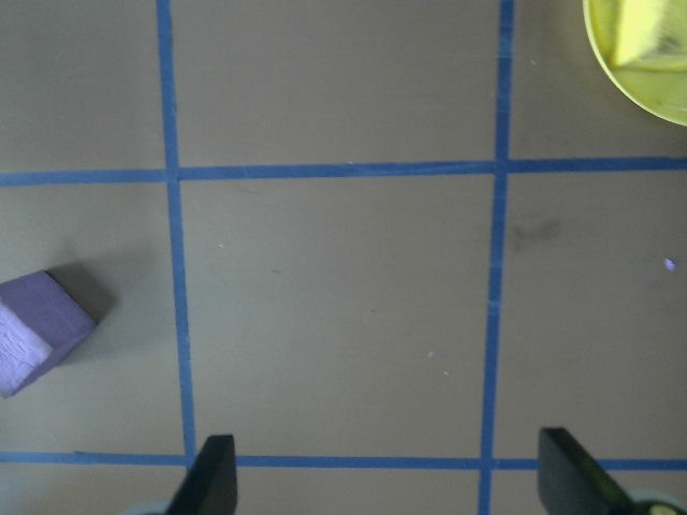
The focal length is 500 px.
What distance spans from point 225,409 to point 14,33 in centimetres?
32.9

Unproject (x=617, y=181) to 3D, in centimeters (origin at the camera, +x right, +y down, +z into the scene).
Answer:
(19.6, -5.4, 35.9)

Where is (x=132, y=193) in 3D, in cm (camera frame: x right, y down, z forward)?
(-16.6, -4.9, 38.2)

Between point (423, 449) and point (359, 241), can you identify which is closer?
point (359, 241)

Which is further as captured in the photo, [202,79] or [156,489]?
[156,489]

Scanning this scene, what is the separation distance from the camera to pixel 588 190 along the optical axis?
361 millimetres

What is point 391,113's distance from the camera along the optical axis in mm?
360

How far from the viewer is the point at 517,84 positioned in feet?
1.15

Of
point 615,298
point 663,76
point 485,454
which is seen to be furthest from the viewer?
point 485,454

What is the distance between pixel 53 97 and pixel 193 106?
10.8cm

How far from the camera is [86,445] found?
0.42m

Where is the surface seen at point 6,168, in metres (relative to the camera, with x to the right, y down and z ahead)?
(-0.265, -0.068, 0.384)

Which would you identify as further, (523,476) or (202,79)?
(523,476)

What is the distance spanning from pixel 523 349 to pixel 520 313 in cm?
2.9

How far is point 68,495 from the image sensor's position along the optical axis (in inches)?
17.08

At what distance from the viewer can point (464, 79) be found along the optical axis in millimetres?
353

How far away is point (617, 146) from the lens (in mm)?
355

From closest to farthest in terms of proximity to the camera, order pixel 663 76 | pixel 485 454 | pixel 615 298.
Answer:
pixel 663 76
pixel 615 298
pixel 485 454

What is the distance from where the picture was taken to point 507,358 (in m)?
0.39

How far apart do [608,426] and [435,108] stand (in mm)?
284

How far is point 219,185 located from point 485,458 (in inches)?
12.00

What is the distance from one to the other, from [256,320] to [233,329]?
20mm

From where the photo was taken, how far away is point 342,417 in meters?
0.41
